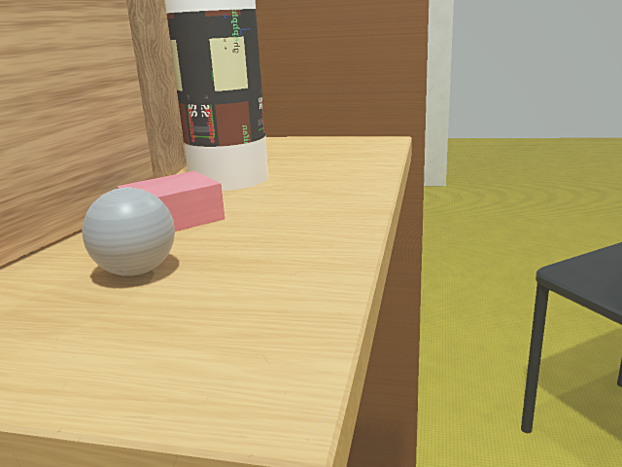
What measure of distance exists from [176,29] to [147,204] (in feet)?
0.681

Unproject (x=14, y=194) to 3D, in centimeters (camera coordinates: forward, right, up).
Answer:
(36.0, -19.2, 2.5)

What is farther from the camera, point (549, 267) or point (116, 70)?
point (549, 267)

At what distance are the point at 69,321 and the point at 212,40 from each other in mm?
264

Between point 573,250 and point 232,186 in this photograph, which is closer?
point 232,186

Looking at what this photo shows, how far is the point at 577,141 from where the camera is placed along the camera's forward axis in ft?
14.681

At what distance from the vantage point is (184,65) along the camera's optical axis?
46.8 centimetres

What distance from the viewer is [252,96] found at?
0.485 m

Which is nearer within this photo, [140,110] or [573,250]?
[140,110]

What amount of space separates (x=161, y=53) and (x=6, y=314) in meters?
0.311

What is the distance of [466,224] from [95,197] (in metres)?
2.646

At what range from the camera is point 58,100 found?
1.257 feet

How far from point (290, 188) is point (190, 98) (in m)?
0.115

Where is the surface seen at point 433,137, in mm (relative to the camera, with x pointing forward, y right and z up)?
(3415, 755, 588)

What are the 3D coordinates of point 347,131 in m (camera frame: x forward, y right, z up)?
(0.947, 0.062, 0.173)

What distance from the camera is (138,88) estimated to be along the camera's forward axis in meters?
0.452

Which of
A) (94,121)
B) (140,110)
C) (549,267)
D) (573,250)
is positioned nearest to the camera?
(94,121)

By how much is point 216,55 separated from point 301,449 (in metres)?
0.351

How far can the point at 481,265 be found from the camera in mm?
2421

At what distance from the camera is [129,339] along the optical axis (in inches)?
10.69

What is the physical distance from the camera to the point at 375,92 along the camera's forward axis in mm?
913

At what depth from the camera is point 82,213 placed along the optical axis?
0.413m

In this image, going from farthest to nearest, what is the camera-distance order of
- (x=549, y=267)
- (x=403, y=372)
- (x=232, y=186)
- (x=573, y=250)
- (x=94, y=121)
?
(x=573, y=250), (x=549, y=267), (x=403, y=372), (x=232, y=186), (x=94, y=121)
